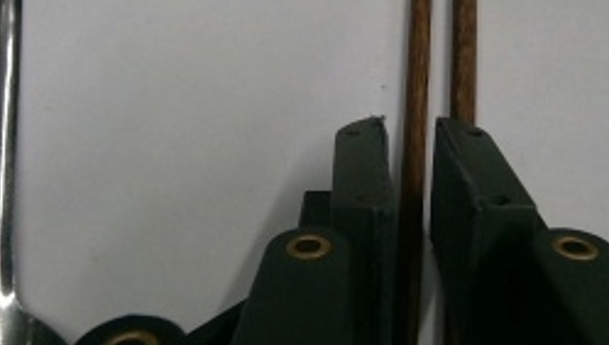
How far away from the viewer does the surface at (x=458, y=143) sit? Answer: 3.4 inches
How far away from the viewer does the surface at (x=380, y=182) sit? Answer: 3.1 inches
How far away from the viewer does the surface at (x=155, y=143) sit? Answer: 4.8 inches
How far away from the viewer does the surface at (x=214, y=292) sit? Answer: 4.3 inches
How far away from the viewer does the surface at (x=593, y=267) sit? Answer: 2.4 inches
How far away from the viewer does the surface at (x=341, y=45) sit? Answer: 5.3 inches
